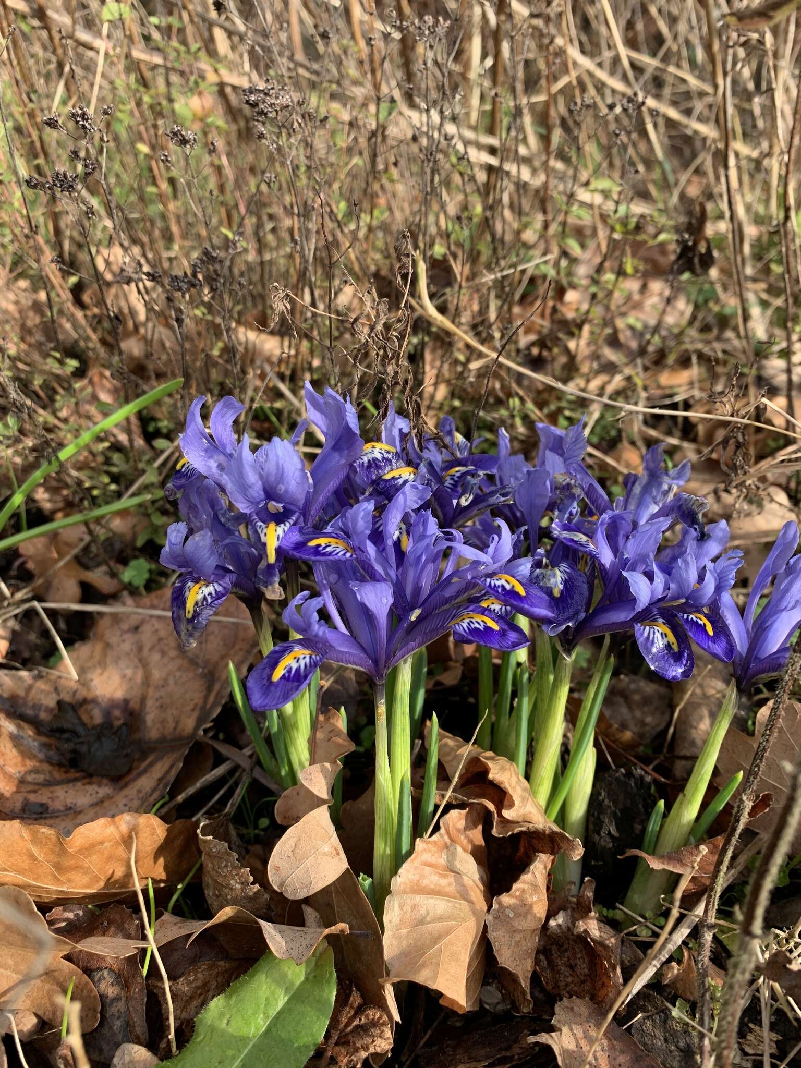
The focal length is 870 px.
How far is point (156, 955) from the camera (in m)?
0.21
